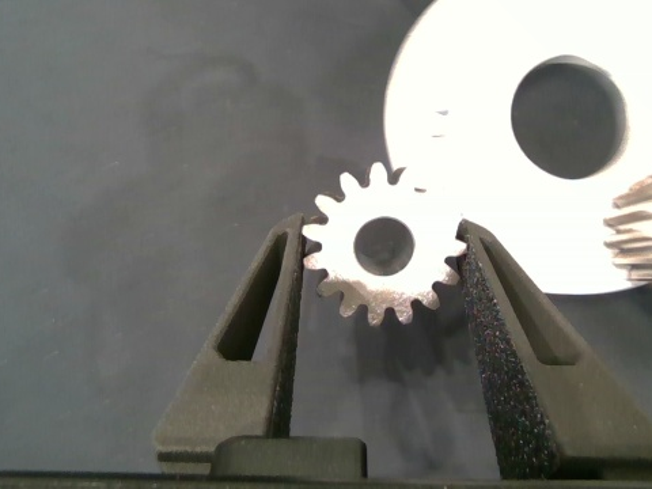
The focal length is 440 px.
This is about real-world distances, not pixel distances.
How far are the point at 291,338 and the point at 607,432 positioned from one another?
5.5 centimetres

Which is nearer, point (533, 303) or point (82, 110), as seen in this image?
point (533, 303)

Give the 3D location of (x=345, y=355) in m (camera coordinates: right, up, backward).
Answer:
(0.008, -0.044, -0.174)

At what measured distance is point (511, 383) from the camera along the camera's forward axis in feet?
0.263

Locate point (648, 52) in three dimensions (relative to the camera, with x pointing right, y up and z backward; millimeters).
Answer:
(128, 76, -168)

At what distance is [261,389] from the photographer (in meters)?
0.070

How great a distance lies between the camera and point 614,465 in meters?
0.061

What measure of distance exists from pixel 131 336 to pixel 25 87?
11.6cm

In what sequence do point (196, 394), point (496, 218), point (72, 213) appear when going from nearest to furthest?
point (196, 394) → point (496, 218) → point (72, 213)

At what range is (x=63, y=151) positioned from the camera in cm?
18.8

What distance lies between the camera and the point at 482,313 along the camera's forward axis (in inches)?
3.79

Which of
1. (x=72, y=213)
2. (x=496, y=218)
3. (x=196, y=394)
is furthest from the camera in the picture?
(x=72, y=213)

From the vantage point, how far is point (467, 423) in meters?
0.168

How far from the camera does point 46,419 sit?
0.181 metres

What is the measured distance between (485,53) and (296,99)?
0.078m

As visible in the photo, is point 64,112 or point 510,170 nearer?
point 510,170

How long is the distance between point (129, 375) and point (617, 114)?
223mm

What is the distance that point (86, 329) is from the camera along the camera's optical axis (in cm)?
18.2

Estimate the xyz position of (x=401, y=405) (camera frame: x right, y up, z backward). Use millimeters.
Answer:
(30, -63, -171)

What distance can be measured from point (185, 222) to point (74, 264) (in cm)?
5.0

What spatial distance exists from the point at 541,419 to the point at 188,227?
0.150 meters

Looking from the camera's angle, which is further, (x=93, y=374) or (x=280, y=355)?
(x=93, y=374)

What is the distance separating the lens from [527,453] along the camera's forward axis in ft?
0.238
